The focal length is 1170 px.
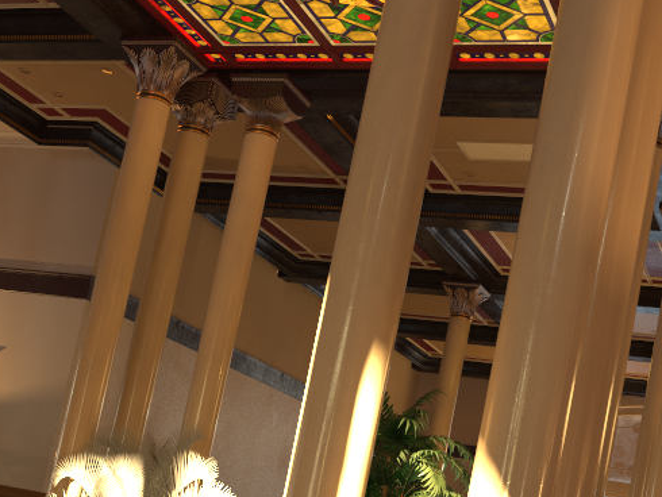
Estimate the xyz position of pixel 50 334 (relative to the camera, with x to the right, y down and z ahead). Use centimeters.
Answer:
(-382, 119, 1612)

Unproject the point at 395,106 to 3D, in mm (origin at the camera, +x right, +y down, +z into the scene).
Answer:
(277, -615, 5320)

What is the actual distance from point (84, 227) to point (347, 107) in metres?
5.21

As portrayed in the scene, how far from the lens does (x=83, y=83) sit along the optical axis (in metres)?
14.6

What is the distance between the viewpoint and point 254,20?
11.9m

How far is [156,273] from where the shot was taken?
1236cm

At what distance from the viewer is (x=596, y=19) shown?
507 cm

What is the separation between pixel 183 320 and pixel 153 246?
597cm

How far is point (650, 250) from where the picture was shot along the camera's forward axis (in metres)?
16.6

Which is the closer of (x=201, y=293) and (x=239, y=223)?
(x=239, y=223)

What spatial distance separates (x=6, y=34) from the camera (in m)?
12.9

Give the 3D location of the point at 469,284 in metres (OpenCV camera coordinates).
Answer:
(2.24, 0.59, 18.91)

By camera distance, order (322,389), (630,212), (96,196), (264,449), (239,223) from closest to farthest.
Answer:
(322,389)
(630,212)
(239,223)
(96,196)
(264,449)

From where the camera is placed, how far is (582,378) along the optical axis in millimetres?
5448

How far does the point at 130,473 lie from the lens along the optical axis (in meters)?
11.2

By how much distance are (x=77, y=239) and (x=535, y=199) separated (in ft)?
40.3

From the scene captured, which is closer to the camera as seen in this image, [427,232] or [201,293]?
[427,232]

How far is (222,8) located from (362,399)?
7.53 meters

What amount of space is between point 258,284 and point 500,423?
15971 millimetres

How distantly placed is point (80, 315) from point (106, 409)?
1.53 m

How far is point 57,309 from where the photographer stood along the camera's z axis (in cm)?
1619

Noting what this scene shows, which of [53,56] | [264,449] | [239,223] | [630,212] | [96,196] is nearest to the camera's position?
[630,212]
